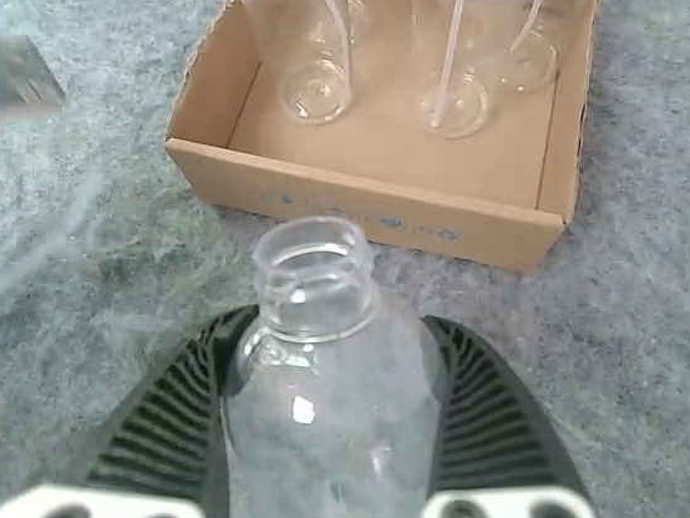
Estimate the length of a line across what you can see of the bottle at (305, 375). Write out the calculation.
True span ≈ 4.4 cm
Opposite edges: (227, 375), (444, 375)
Apparent span = 444 - 227 = 217 px
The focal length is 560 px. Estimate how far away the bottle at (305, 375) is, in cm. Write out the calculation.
Depth = focal length * true span / apparent span = 560 * 4.4 / 217 = 11.4 cm
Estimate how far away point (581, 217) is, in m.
0.260
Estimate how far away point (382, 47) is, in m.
0.305
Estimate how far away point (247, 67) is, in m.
0.289
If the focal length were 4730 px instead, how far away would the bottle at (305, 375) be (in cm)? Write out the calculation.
Depth = focal length * true span / apparent span = 4730 * 4.4 / 217 = 95.9 cm
